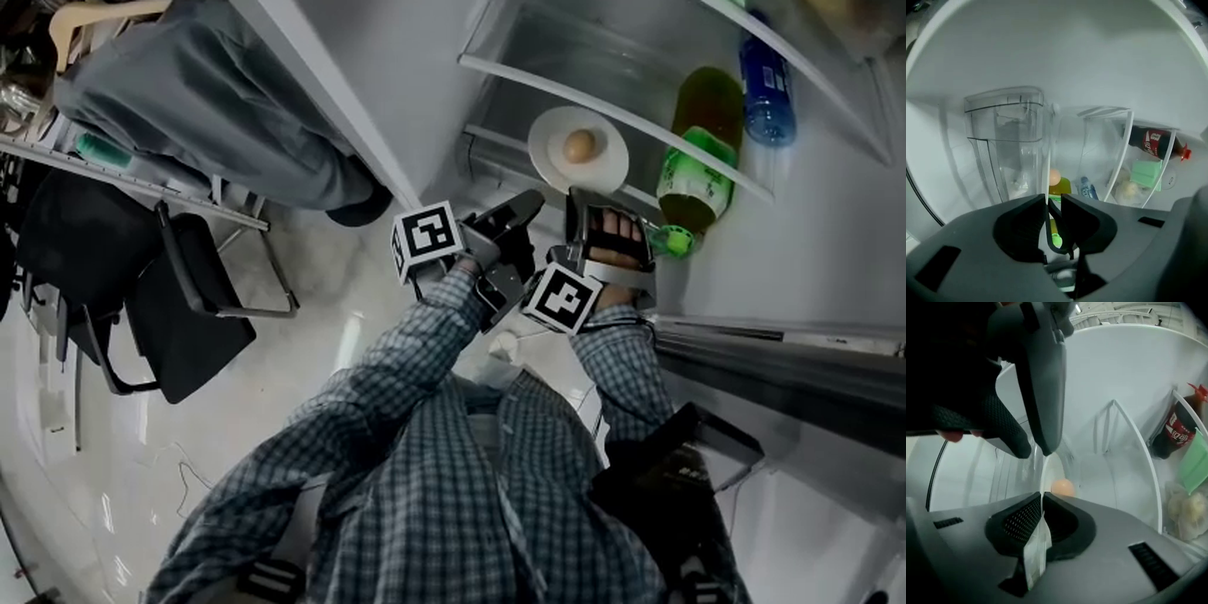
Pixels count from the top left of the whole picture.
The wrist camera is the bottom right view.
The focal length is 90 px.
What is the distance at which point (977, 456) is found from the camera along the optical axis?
0.158m

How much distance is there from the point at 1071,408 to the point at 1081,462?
286 mm

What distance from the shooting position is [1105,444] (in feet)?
1.101

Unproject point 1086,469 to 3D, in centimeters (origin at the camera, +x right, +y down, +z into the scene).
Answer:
(13.5, 7.4, 40.7)

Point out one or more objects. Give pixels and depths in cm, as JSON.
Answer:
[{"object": "egg", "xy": [1062, 487], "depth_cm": 14.5}]

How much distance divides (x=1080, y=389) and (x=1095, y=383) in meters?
0.029

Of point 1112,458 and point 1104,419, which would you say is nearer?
point 1104,419

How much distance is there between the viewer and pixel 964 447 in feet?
0.434

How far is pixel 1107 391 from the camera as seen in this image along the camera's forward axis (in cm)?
15.3

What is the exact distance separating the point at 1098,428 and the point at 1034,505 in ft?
0.852

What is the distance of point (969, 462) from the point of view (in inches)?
5.46

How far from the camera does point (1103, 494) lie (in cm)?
33.8

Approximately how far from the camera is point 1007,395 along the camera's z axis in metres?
0.143

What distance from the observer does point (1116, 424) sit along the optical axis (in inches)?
9.31

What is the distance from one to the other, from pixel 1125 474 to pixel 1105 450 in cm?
13.4

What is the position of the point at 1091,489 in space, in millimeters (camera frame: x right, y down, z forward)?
(150, 154, 364)

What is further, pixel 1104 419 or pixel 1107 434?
pixel 1107 434

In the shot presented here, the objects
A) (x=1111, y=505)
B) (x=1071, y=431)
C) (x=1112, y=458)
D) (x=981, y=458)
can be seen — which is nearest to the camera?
(x=981, y=458)
